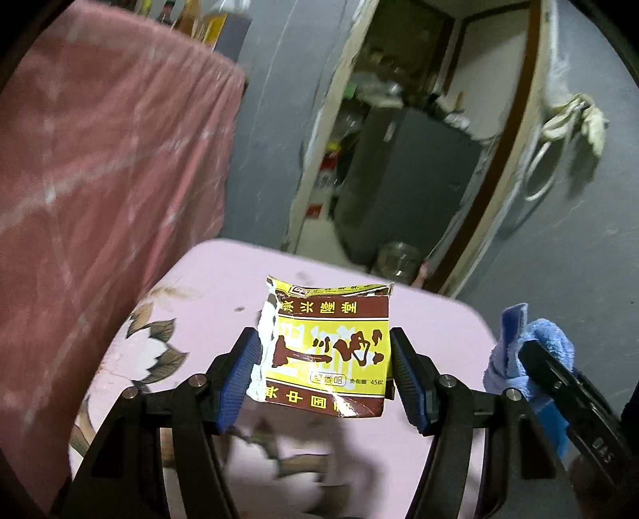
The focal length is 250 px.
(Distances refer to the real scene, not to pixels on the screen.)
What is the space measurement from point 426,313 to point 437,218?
3.387 feet

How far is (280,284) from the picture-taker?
0.429 feet

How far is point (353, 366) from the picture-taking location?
0.10 m

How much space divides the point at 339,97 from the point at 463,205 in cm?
93.9

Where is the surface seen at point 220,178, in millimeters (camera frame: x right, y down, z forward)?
(-225, -205, 490)

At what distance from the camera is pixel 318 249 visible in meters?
1.35

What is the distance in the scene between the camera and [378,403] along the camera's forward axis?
93 mm

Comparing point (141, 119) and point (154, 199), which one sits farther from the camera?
point (154, 199)

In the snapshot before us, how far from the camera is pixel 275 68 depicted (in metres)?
0.46

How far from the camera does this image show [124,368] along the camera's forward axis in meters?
0.13

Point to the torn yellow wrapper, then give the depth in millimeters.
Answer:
(327,351), 106 millimeters

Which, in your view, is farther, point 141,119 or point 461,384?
point 141,119

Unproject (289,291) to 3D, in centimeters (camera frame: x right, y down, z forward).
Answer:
(-1.6, 1.2, 12.6)

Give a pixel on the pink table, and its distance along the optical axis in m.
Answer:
[207, 287], 0.229 m

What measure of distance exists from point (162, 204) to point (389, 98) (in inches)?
69.04

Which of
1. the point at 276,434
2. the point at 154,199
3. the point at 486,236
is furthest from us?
the point at 486,236

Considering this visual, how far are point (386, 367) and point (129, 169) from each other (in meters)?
0.26

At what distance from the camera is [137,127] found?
14.8cm

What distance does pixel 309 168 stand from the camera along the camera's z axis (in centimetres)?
63.8
